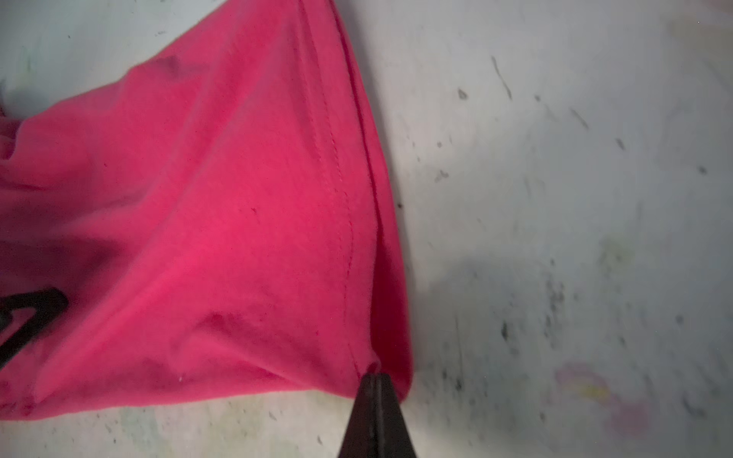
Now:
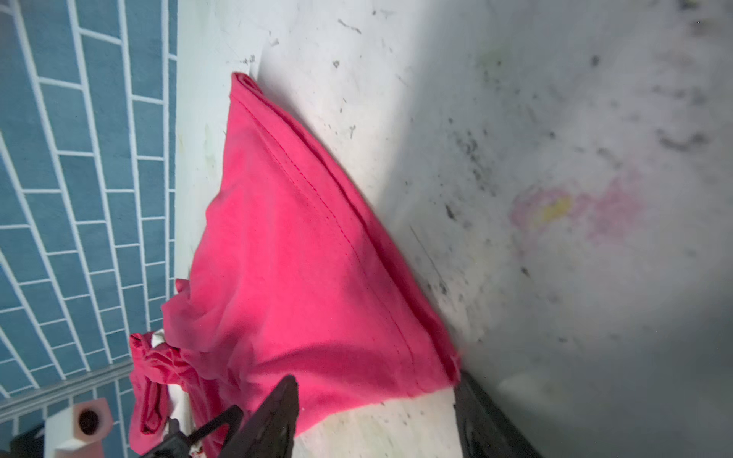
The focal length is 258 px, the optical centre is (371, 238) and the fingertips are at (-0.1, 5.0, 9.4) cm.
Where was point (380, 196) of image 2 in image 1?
[435, 262]
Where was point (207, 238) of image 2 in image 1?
[105, 99]
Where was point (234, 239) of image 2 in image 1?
[163, 130]
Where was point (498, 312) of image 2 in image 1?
[502, 431]
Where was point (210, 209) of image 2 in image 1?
[141, 67]
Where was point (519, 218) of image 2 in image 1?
[561, 378]
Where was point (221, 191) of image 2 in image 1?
[173, 56]
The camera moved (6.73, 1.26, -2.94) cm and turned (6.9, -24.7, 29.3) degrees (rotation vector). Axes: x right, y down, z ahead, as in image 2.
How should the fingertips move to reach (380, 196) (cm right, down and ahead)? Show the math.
In image 1: (435, 262)
Lens distortion: small
With the camera's turn undone = (435, 262) rotated by (-6.9, 24.7, -29.3) degrees = (588, 226)
Shift in x = 588 - 380 = 208 px
Pixels from centre = 588 - 371 = 217 px
Depth = (focal length * move right - pixels from centre * move ahead) / shift = (258 * 6.73 - 217 * (-2.94)) / 208 = (1736.34 - (-637.98)) / 208 = 2374.32 / 208 = 11.4 cm
Right of the camera: about 0.4 cm
Down from the camera: about -1.7 cm
Offset = (right, down, depth) - fingertips = (0.4, -1.7, 11.4) - (-0.1, 5.0, 9.4) = (0.5, -6.7, 2.0) cm
If I closed now, would that point be between the fingertips? no
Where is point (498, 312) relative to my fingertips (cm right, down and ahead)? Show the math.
In image 1: (502, 431)
Lens distortion: small
With the camera's turn undone = (502, 431) rotated by (-6.9, 24.7, -29.3) degrees = (912, 425)
Shift in x = 912 - 498 = 414 px
Pixels from centre = 912 - 371 = 541 px
Depth = (focal length * move right - pixels from centre * move ahead) / shift = (258 * 6.73 - 541 * (-2.94)) / 414 = (1736.34 - (-1590.54)) / 414 = 3326.88 / 414 = 8.0 cm
Right of the camera: about 3.9 cm
Down from the camera: about 2.1 cm
Offset = (right, down, depth) - fingertips = (3.9, 2.1, 8.0) - (-0.1, 5.0, 9.4) = (4.0, -2.9, -1.4) cm
If I closed now, would that point be between the fingertips? no
